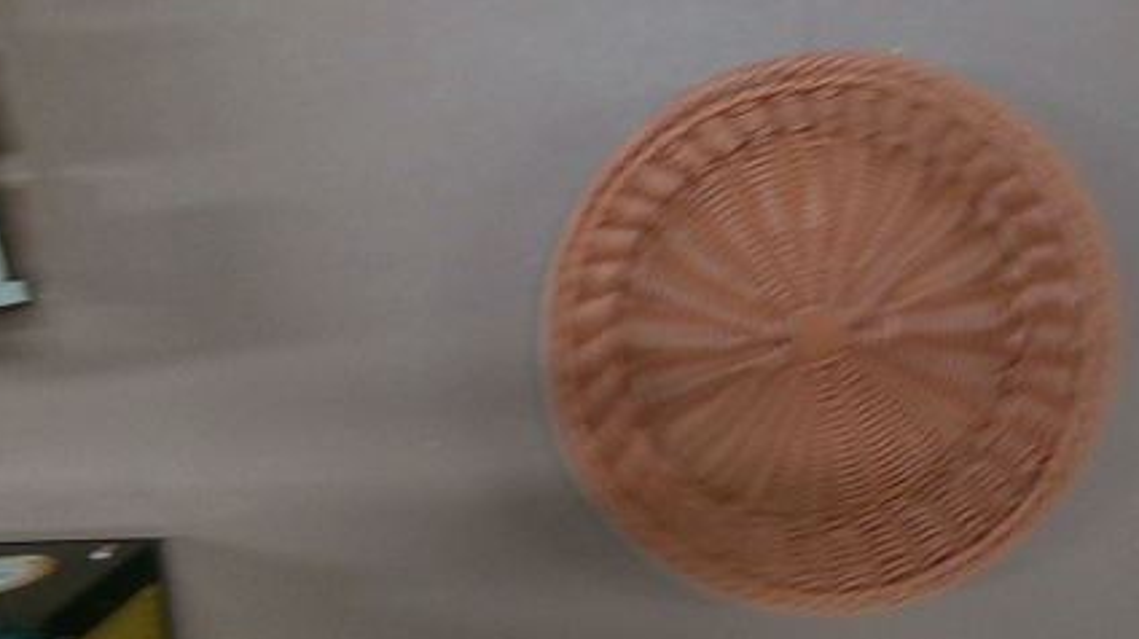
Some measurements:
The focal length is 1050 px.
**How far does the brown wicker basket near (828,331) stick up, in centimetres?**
5.9 cm.

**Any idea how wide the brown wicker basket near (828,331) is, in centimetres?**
28.8 cm.

